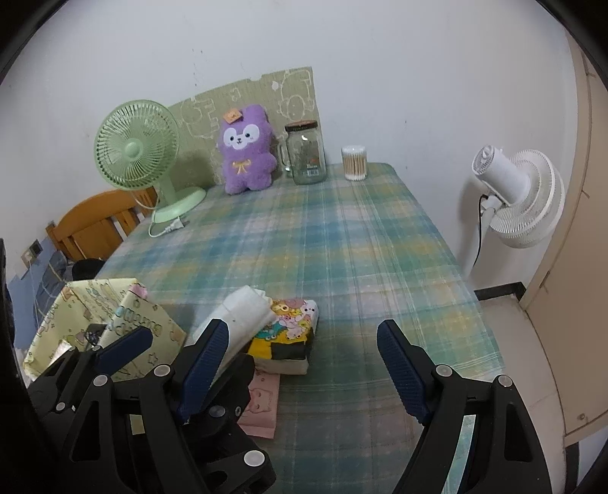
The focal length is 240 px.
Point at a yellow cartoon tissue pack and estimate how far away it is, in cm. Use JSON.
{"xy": [281, 347], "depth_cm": 18.5}
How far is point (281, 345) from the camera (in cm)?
18.7
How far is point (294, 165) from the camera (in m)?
0.485
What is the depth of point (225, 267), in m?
0.330
